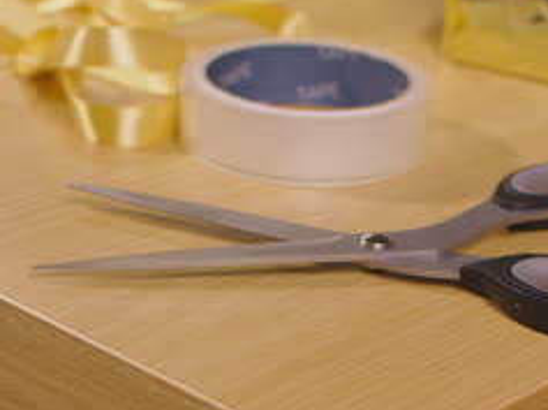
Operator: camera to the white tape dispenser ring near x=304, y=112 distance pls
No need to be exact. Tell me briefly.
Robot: The distance between the lens and the white tape dispenser ring near x=304, y=112 is 0.94 m.
